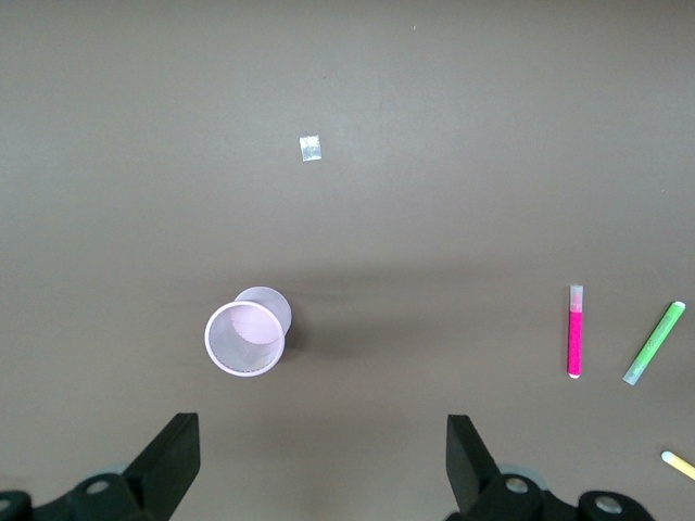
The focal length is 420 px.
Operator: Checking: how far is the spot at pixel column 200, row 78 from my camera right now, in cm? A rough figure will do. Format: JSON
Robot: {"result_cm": 52}
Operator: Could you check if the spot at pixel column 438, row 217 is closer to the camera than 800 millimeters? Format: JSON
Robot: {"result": true}
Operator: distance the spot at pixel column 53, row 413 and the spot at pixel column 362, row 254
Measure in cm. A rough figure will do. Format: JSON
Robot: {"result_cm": 49}
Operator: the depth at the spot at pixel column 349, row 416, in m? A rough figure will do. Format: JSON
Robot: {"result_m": 0.60}
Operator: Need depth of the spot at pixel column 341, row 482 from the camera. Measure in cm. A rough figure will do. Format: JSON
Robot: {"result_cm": 62}
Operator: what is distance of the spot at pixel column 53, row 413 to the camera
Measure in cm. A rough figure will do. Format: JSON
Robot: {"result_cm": 59}
